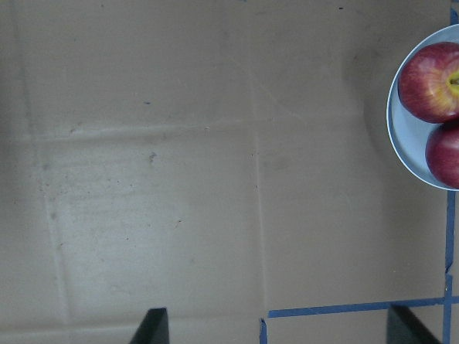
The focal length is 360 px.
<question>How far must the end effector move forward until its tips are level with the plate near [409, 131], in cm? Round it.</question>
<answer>Looks like 26 cm.</answer>
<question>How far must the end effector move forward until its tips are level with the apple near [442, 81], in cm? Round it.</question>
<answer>Looks like 20 cm.</answer>
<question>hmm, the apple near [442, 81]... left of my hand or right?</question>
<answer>Hmm, right.</answer>
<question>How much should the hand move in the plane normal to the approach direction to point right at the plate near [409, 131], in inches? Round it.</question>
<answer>The in-plane displacement from the gripper axis to the plate near [409, 131] amounts to 7 in to the right and 4 in up.</answer>
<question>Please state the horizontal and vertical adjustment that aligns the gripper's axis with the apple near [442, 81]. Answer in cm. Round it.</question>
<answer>Move 17 cm to the right and 14 cm up.</answer>
